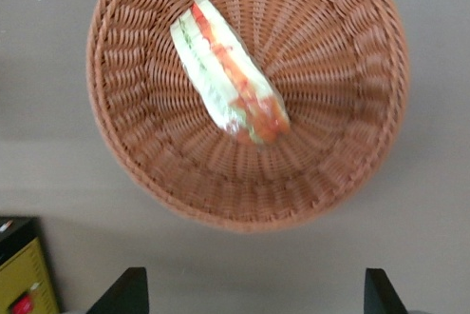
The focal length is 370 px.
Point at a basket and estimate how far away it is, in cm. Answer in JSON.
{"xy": [308, 5], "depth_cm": 34.9}
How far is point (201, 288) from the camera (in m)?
0.48
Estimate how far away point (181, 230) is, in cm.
45.1
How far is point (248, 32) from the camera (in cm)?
35.8
